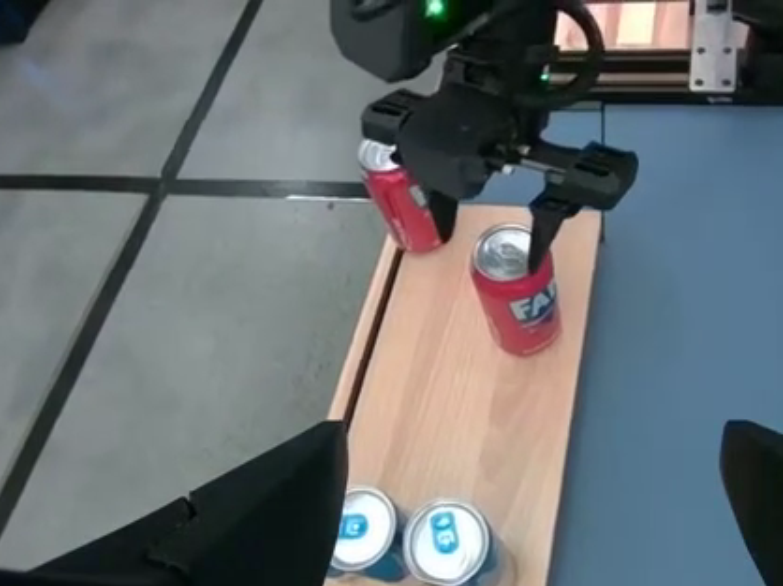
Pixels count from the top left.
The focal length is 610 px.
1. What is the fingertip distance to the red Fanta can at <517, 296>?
~36.5 cm
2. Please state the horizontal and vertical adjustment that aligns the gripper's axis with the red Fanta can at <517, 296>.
right by 1.8 cm and down by 7.2 cm
